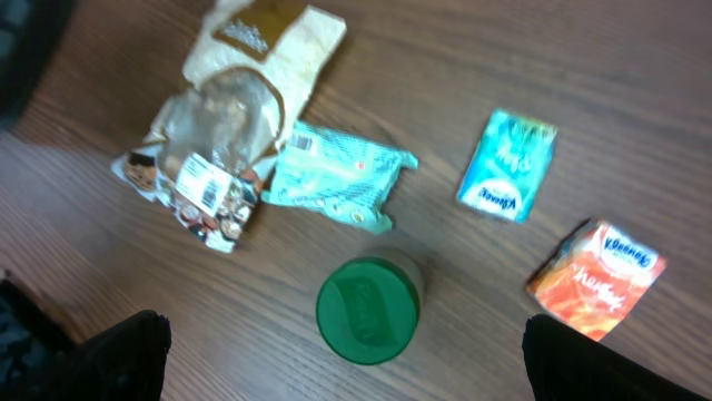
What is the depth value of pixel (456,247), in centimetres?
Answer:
29.7
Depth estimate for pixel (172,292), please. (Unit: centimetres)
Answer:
36.2
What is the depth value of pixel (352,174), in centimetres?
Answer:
29.6
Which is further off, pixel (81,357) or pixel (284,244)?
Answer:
pixel (284,244)
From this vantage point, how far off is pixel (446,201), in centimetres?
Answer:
30.0
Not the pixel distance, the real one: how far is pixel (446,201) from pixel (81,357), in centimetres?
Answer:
26.8
